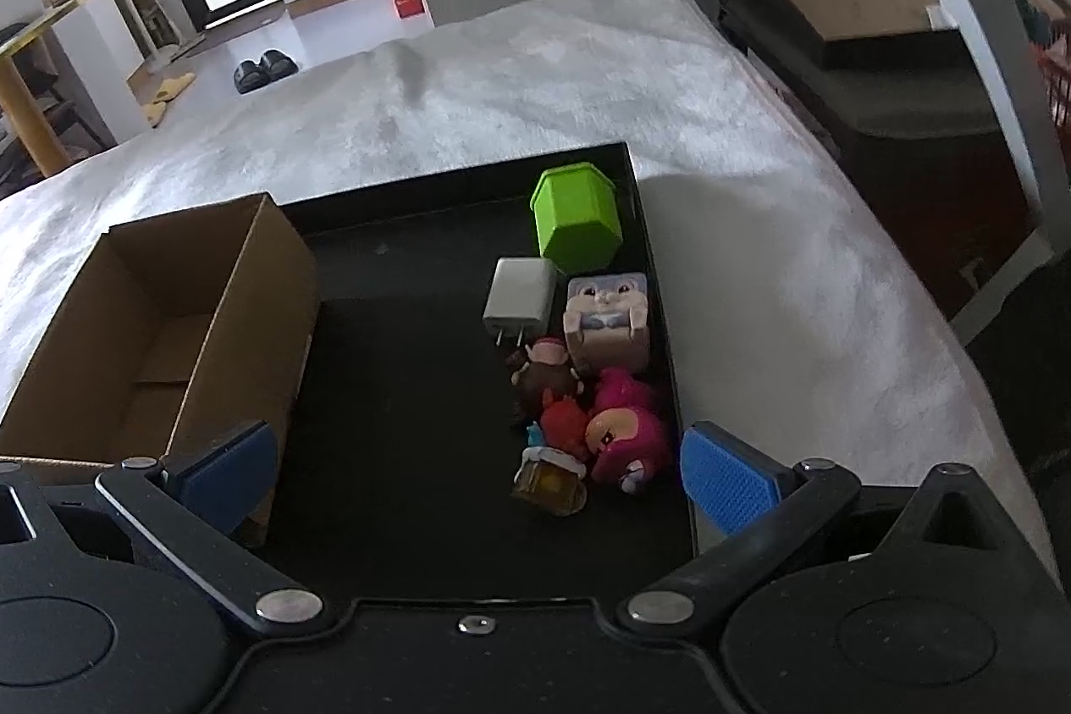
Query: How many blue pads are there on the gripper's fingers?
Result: There are two blue pads, one on each finger.
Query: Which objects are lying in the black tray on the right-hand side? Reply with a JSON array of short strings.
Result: ["green faceted object", "white charger plug", "pale animal figure", "brown figure", "bright pink figure", "small red figure", "amber mug-shaped toy with a white top"]
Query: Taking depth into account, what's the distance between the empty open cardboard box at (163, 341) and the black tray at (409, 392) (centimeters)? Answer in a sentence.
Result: The 3D distance between the empty open cardboard box at (163, 341) and the black tray at (409, 392) comes to 20.0 cm.
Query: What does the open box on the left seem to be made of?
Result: Brown cardboard
